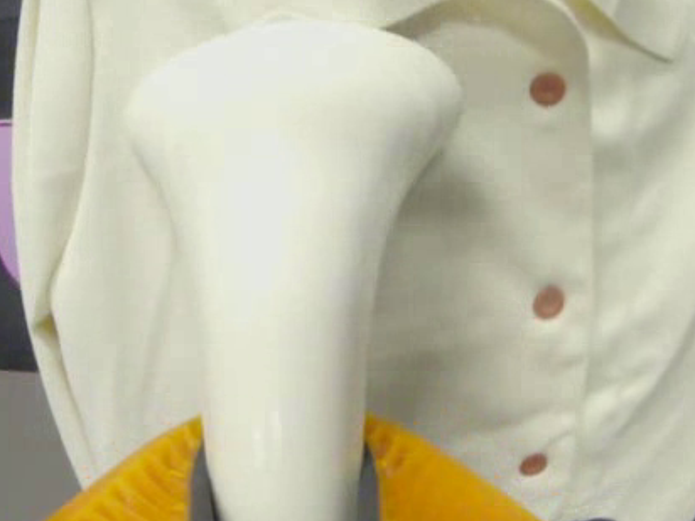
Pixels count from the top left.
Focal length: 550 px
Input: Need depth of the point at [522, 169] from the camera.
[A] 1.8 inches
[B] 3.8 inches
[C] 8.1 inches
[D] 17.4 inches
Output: [C]
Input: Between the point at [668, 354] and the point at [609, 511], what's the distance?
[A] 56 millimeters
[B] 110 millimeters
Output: [B]
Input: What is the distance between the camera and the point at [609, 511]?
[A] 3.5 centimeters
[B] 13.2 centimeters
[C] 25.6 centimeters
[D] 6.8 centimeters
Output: [C]
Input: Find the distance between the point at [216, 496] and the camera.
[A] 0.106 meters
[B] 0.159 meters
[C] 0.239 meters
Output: [A]
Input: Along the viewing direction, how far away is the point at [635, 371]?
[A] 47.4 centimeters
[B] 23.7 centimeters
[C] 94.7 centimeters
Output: [B]
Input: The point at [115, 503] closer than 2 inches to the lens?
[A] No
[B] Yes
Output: [A]
